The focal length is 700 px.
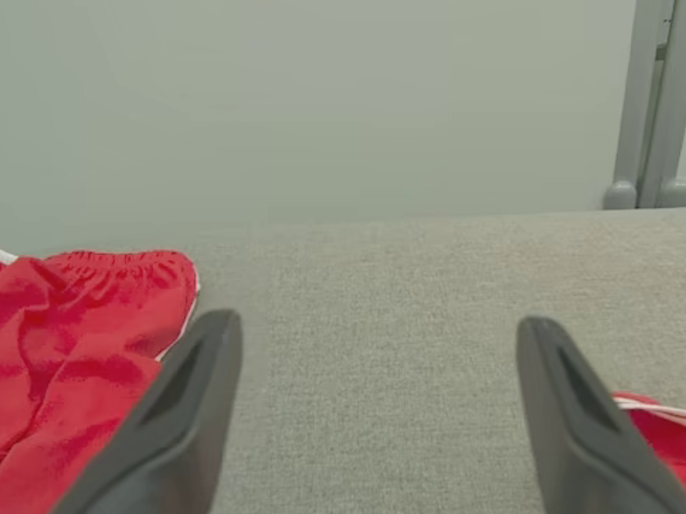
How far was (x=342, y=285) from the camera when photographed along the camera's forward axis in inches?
15.85

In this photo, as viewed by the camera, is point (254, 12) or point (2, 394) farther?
point (254, 12)

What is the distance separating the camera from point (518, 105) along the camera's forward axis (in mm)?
816

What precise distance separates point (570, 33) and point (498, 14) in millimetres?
85

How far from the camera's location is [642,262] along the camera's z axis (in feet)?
1.327

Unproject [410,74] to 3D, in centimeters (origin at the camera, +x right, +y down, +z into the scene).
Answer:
(7.8, -20.9, 80.4)

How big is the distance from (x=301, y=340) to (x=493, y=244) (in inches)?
6.14

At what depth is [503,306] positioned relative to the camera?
1.208ft

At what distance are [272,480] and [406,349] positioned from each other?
10.1cm

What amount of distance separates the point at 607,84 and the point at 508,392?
60.9 cm

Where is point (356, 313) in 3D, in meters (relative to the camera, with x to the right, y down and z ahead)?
(0.008, 0.031, 0.375)

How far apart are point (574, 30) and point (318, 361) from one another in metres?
0.600

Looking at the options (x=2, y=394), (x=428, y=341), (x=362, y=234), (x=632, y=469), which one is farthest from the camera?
(x=362, y=234)

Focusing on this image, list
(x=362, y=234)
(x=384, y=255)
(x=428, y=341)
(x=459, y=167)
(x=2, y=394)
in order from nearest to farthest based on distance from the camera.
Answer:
(x=2, y=394) → (x=428, y=341) → (x=384, y=255) → (x=362, y=234) → (x=459, y=167)

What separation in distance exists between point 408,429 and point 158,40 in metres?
0.637

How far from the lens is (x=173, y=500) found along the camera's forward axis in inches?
3.01

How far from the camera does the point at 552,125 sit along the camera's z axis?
82.6 cm

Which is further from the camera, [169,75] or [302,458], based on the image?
[169,75]

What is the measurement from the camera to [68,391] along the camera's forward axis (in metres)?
0.313

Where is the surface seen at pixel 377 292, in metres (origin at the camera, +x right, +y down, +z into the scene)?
(0.020, 0.020, 0.393)

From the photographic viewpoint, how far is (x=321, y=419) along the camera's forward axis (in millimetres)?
299

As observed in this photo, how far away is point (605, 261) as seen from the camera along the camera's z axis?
411mm
